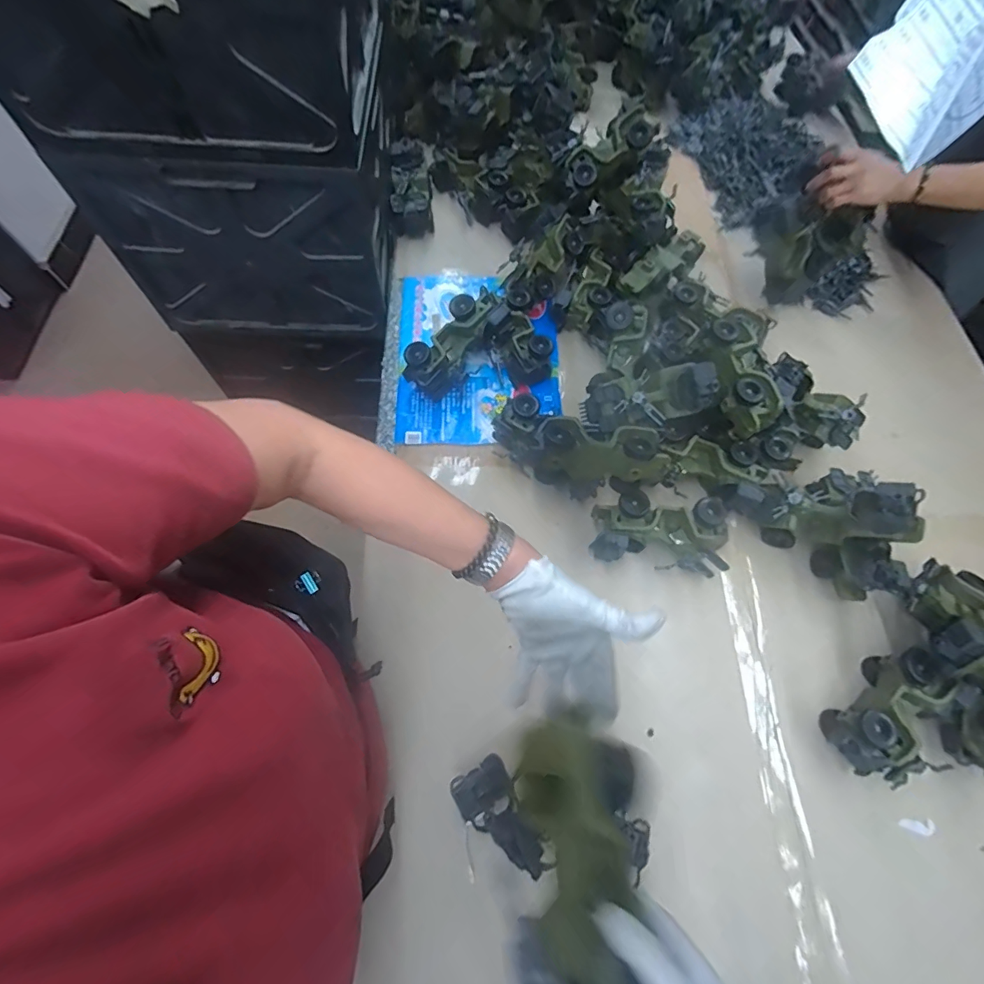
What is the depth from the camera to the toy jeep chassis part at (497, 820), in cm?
55.8
